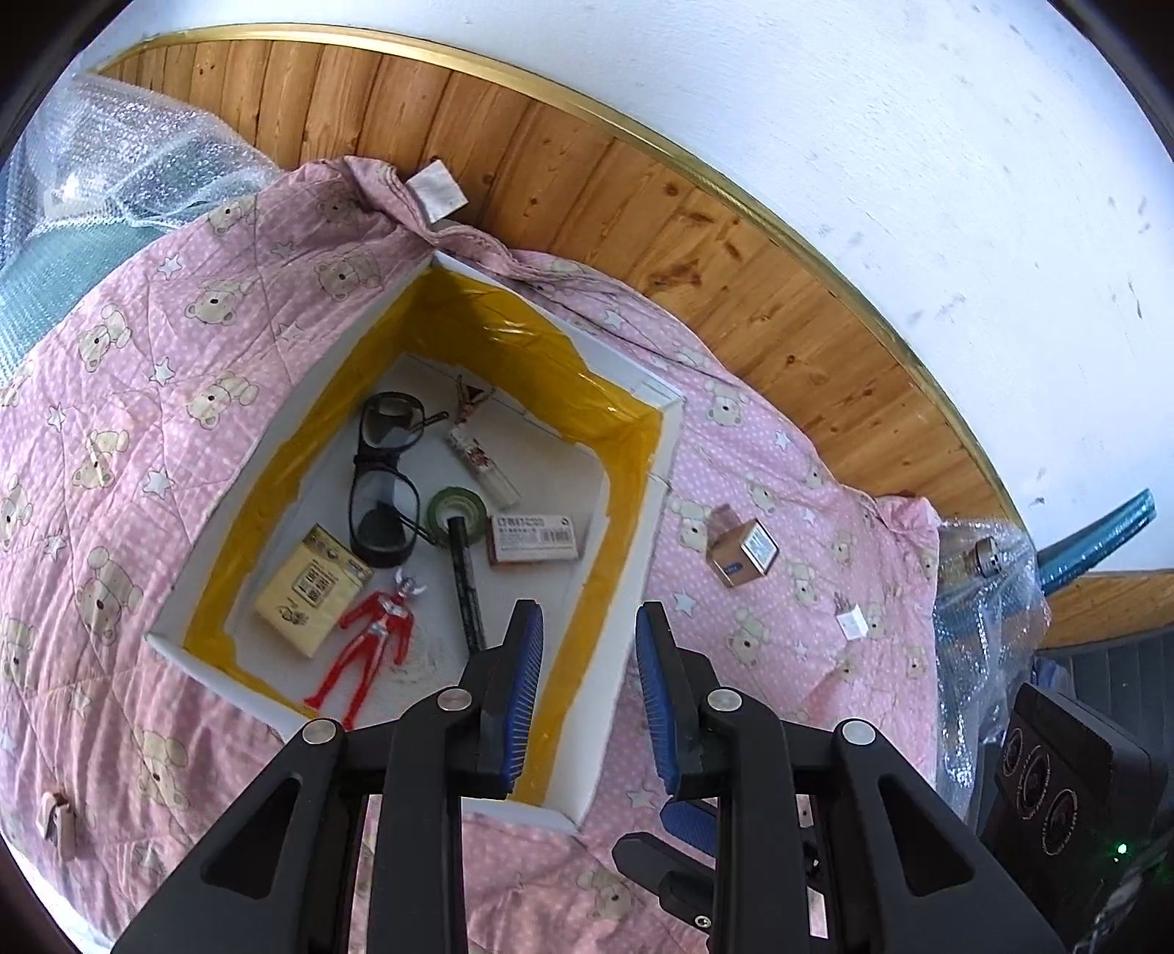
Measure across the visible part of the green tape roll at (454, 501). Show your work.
True span ~ 4.7 cm
Opposite edges: (425, 520), (486, 511)
Span in the image = sqrt((486 - 425)**2 + (520 - 511)**2) = 62 px
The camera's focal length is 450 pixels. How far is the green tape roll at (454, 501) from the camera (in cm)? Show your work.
Depth = focal length * true span / span in the image = 450 * 4.7 / 62 = 34.1 cm
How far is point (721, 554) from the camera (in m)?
0.425
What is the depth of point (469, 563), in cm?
30.9
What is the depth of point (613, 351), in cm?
31.7
